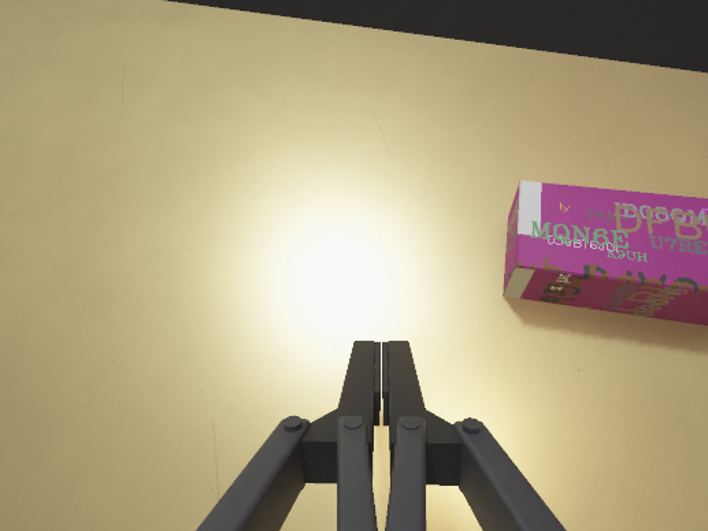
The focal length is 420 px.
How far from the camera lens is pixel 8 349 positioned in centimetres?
21.4

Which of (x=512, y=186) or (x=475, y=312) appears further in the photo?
(x=512, y=186)

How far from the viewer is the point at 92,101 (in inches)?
11.87

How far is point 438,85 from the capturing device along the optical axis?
0.27m

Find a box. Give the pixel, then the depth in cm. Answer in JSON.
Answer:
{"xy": [640, 253], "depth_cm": 16.3}

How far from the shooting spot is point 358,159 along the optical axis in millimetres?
245

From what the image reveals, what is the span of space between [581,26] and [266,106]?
533mm

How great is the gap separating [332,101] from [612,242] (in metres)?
0.19

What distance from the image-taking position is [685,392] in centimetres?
16.4

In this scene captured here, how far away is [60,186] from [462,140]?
0.805 ft

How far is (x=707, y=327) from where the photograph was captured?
0.17 meters

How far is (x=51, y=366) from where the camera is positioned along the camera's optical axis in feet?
0.68

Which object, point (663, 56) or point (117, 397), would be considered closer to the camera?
point (117, 397)

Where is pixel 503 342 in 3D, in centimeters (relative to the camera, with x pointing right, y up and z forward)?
(6.7, -3.4, 18.3)

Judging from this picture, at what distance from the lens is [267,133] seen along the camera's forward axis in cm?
26.5

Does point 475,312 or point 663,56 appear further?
point 663,56

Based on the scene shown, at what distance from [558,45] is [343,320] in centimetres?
62.3

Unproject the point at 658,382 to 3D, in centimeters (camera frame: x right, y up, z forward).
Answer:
(12.5, -4.8, 16.7)
